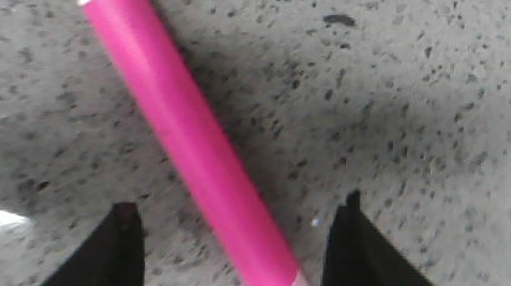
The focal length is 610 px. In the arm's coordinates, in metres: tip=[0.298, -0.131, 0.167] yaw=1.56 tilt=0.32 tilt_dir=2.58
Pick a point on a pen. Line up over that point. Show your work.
Pen: at (177, 125)
Going straight down, the gripper lands at: (205, 186)
Error right in the picture ≈ -0.008 m
Error up in the picture ≈ 0.016 m
Picture right, in the arm's axes = (cos(yaw), sin(yaw)) = (cos(1.56), sin(1.56)) = (0.011, 1.000)
Picture up, in the arm's axes = (-sin(yaw), cos(yaw)) = (-1.000, 0.011)
Move = error right * picture right + error up * picture up = -0.008 * (0.011, 1.000) + 0.016 * (-1.000, 0.011) = (-0.016, -0.008) m
New position = tip + move = (0.298, -0.131) + (-0.016, -0.008) = (0.282, -0.139) m
Distance to move = sqrt((-0.016)^2 + (-0.008)^2) = 0.018 m
Lined up to begin with (within 0.02 m)? 0.018 < 0.02, so yes
